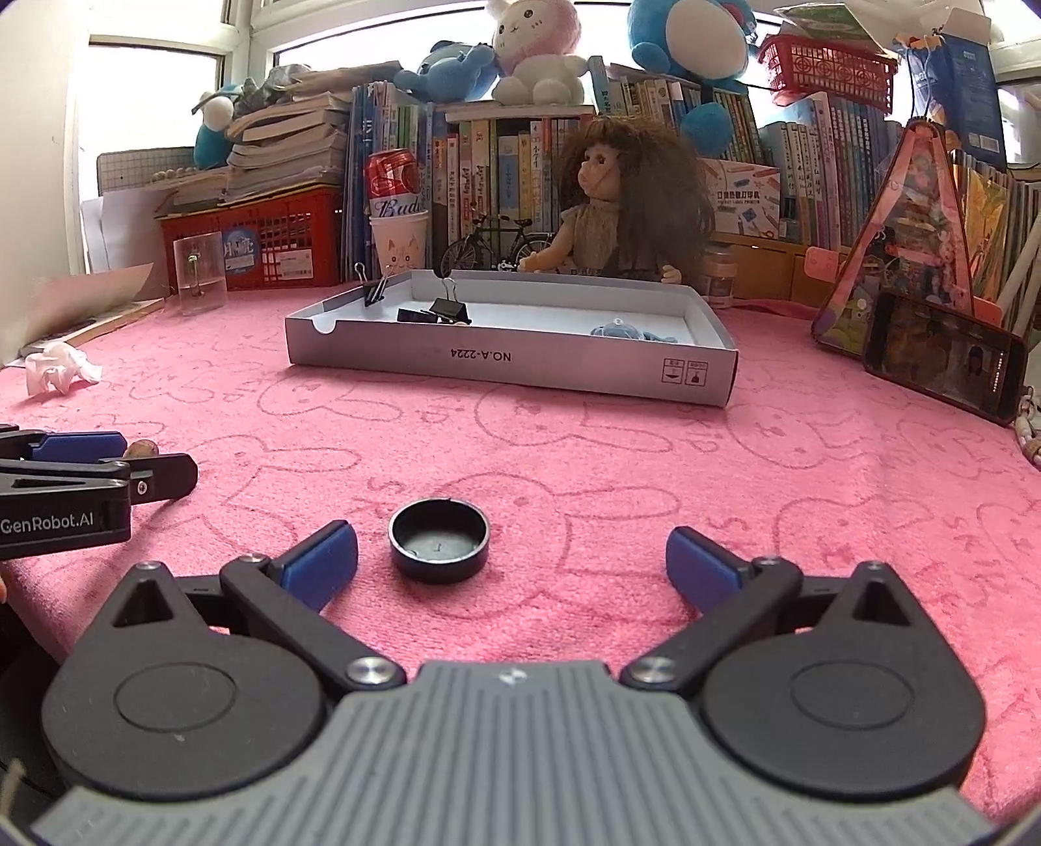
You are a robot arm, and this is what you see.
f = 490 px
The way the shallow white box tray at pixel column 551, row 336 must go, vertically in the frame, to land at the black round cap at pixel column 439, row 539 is down.
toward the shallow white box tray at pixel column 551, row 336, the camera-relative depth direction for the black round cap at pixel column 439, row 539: farther
